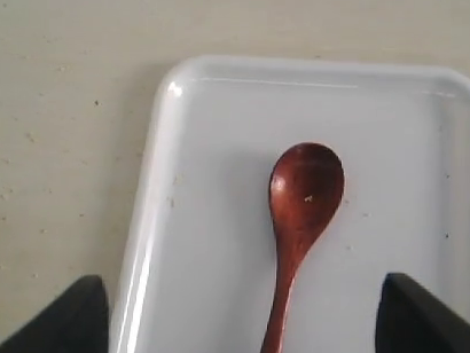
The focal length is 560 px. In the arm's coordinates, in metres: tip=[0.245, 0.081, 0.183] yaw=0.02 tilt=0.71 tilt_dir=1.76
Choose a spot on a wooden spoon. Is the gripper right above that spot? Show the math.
Wooden spoon: at (299, 202)
Spot straight below the gripper: (289, 352)
Offset right in the picture ≈ 0.007 m
Offset up in the picture ≈ 0.079 m
Picture right, in the arm's axes = (cos(yaw), sin(yaw)) = (cos(0.02), sin(0.02)) = (1.000, 0.020)
Picture up, in the arm's axes = (-sin(yaw), cos(yaw)) = (-0.020, 1.000)
Move = offset right · picture right + offset up · picture up = 0.007 · (1.000, 0.020) + 0.079 · (-0.020, 1.000) = (0.005, 0.079) m
Goal = tip + move = (0.245, 0.081) + (0.005, 0.079) = (0.250, 0.160) m
Distance to move = √(0.005² + 0.079²) = 0.079 m
Lined up (within 0.02 m)? 0.079 ≥ 0.02, so no
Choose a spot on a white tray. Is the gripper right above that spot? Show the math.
White tray: at (214, 146)
Spot straight below the gripper: (289, 352)
Offset right in the picture ≈ -0.044 m
Offset up in the picture ≈ 0.119 m
Picture right, in the arm's axes = (cos(yaw), sin(yaw)) = (cos(0.02), sin(0.02)) = (1.000, 0.020)
Picture up, in the arm's axes = (-sin(yaw), cos(yaw)) = (-0.020, 1.000)
Move = offset right · picture right + offset up · picture up = -0.044 · (1.000, 0.020) + 0.119 · (-0.020, 1.000) = (-0.046, 0.118) m
Goal = tip + move = (0.245, 0.081) + (-0.046, 0.118) = (0.199, 0.199) m
Distance to move = √((-0.046)² + 0.118²) = 0.127 m
Lined up (within 0.02 m)? 0.127 ≥ 0.02, so no
